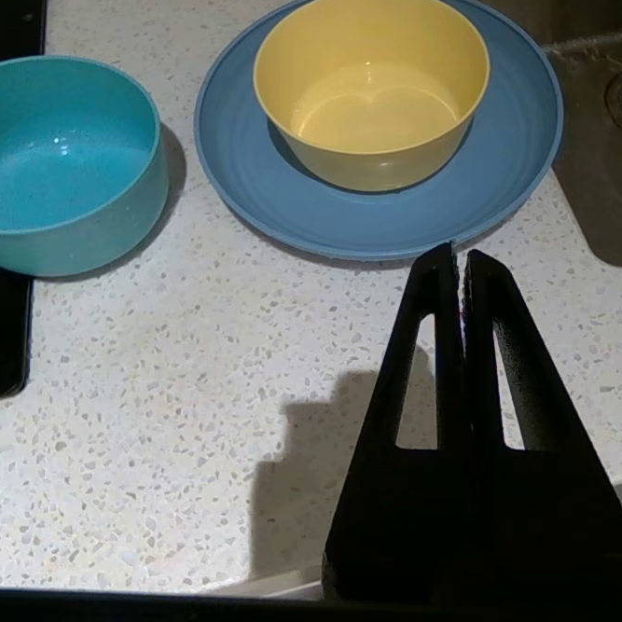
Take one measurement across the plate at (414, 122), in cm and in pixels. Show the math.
Real size ≈ 20.1 cm
Endpoints: (195, 122), (561, 122)
Apparent size = 561 - 195 = 366 px
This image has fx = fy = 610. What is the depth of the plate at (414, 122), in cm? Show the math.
Depth = focal length × real size / apparent size = 610 × 20.1 / 366 = 33.5 cm
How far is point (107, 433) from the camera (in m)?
0.28
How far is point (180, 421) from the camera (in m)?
0.29
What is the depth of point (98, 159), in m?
0.35
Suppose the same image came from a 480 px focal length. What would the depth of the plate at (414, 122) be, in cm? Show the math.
Depth = focal length × real size / apparent size = 480 × 20.1 / 366 = 26.4 cm
